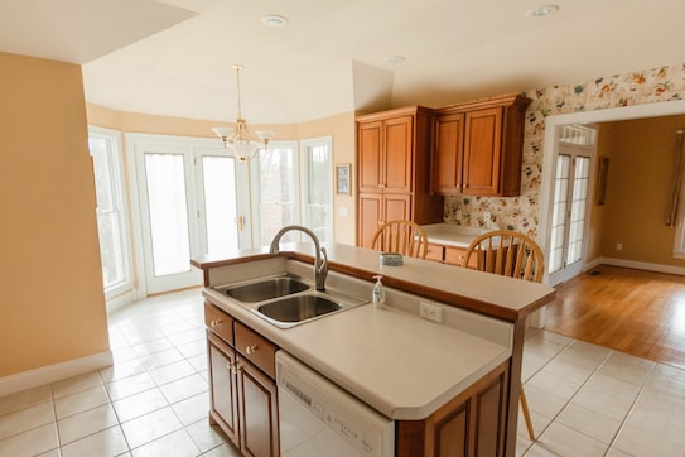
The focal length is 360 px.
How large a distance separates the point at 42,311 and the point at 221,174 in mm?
2884

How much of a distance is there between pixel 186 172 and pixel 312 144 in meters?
1.75

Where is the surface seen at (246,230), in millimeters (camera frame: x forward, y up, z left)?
(5413, -30, 1424)

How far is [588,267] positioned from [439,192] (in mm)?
3598

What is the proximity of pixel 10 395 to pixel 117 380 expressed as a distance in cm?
66

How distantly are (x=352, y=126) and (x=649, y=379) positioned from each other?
3727 mm

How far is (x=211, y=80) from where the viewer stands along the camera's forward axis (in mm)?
4078

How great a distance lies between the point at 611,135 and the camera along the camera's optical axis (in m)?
5.93

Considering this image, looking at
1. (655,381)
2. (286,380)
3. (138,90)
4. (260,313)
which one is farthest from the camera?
(138,90)

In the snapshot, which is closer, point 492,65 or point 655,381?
point 655,381

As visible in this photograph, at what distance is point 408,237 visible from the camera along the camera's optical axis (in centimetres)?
298

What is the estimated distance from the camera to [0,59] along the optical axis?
235cm

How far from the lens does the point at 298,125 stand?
544 centimetres

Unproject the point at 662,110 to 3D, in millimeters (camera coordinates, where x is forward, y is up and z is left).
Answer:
(2858, 924, -2513)

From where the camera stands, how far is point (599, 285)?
508 centimetres

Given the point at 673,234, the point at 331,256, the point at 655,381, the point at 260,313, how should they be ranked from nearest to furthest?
the point at 260,313 → the point at 331,256 → the point at 655,381 → the point at 673,234

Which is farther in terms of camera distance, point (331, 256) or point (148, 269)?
point (148, 269)

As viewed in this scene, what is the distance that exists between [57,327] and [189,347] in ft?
3.27

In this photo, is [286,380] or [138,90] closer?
[286,380]

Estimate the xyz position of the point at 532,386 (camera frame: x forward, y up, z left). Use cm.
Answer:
(263, -115, -138)

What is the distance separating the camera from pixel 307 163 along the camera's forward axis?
5463 millimetres

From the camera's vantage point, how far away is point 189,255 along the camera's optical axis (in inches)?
199

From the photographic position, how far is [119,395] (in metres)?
2.55
